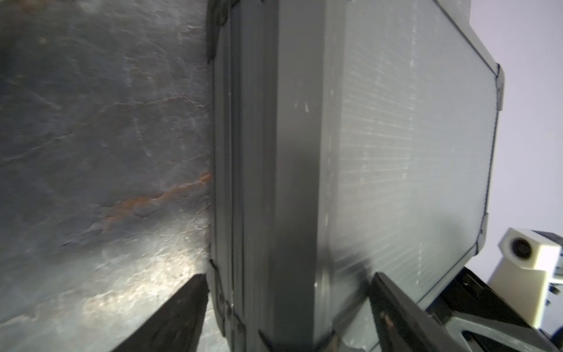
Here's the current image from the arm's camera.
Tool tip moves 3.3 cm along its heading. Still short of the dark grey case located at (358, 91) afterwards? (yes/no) no
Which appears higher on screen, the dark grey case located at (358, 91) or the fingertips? the dark grey case located at (358, 91)
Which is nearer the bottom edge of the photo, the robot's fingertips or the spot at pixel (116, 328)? the spot at pixel (116, 328)
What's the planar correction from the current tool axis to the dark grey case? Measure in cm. 2.8 cm to the right and 8.0 cm up
